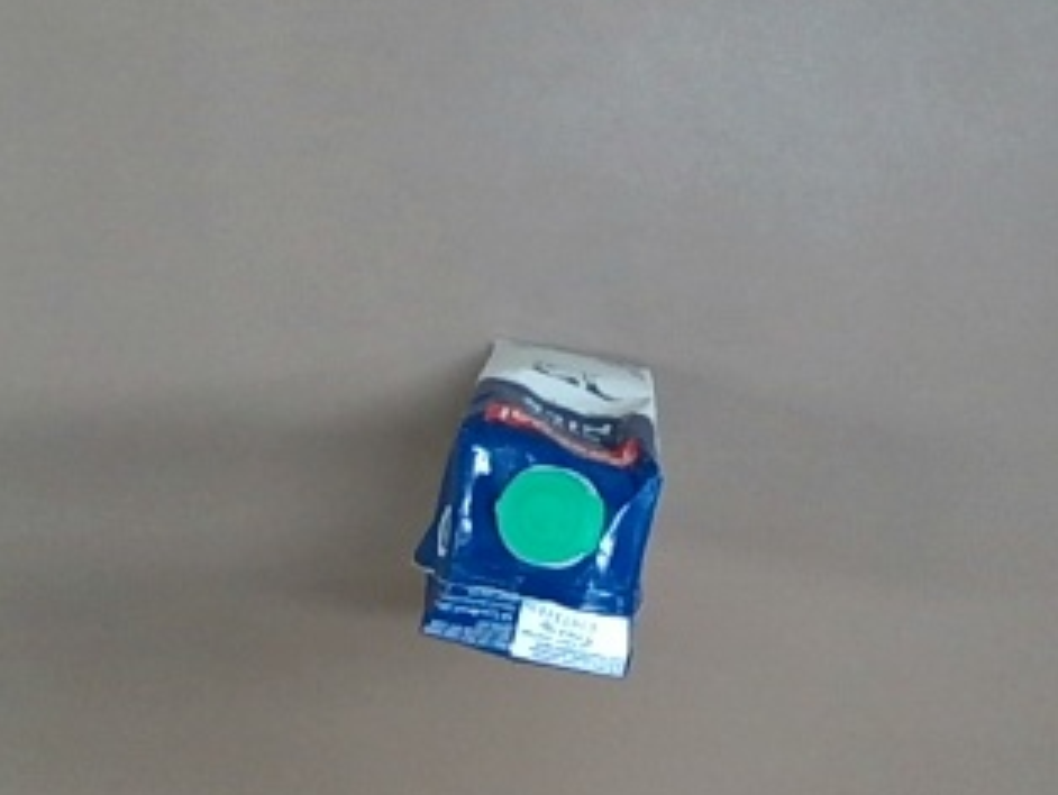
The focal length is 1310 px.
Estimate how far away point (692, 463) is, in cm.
62.3
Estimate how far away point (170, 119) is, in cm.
60.4
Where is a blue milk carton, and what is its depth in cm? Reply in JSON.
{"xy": [537, 537], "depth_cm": 41.7}
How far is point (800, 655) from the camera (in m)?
0.635
